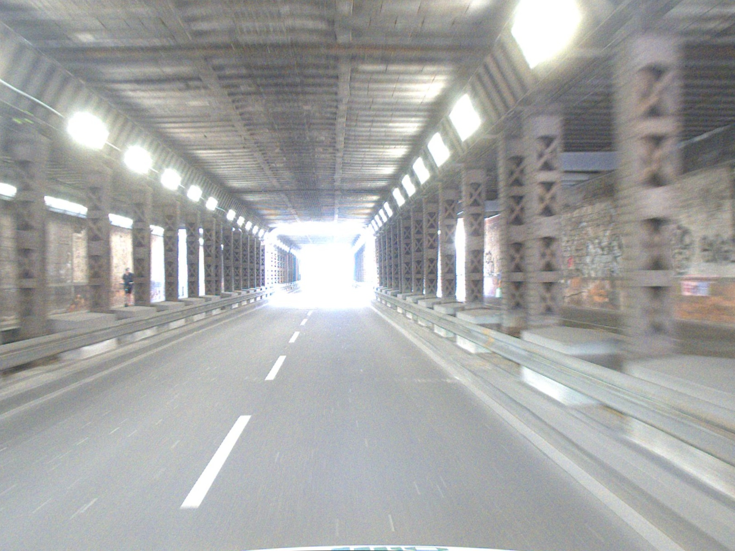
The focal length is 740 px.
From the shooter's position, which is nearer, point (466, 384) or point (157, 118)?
point (466, 384)

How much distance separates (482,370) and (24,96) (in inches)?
307

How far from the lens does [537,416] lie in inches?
302

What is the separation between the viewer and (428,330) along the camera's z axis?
18.5 meters

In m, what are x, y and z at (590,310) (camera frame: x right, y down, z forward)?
(7.10, 1.07, 23.76)

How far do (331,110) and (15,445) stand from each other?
9.99m

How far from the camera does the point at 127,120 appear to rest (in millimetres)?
15527

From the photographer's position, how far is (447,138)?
648 inches

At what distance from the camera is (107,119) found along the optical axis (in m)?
14.6

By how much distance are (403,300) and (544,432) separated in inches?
727

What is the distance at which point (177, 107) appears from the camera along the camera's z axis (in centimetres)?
1462

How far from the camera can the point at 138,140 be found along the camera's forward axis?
56.0 feet

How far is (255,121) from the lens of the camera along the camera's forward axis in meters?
16.4

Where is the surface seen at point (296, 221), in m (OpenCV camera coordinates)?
(-4.47, -3.26, 47.04)

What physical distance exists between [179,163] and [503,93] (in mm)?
11710

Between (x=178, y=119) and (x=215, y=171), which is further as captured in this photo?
(x=215, y=171)

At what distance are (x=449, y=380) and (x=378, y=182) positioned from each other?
16838mm

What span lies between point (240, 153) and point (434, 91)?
8.09 meters

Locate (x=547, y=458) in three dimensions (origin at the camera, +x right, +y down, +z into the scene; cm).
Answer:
(157, 152, 652)

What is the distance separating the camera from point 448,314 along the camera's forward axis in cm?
1622

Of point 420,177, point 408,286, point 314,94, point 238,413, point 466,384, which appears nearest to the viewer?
point 238,413

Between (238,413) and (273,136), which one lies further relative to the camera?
(273,136)

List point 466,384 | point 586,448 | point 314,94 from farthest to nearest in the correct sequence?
point 314,94 → point 466,384 → point 586,448
